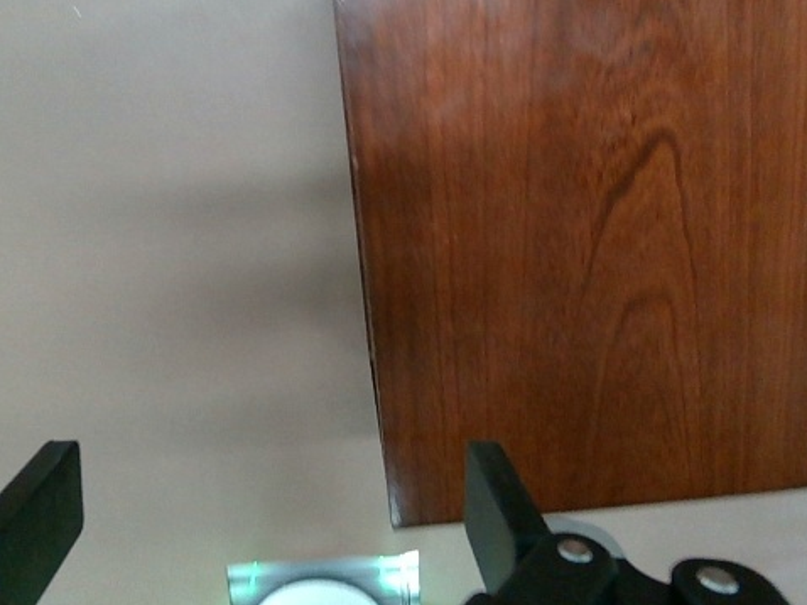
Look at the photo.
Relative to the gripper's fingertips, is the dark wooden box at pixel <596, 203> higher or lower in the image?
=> The dark wooden box at pixel <596, 203> is higher in the image.
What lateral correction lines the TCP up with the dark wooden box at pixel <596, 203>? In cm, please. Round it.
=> Probably 16 centimeters right.
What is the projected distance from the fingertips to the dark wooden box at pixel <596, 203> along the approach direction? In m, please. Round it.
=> Around 0.18 meters forward.
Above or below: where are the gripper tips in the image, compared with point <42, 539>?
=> In the image, the gripper tips are above point <42, 539>.
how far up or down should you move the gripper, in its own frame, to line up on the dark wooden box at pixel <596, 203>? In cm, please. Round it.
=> Move 5 centimeters up.
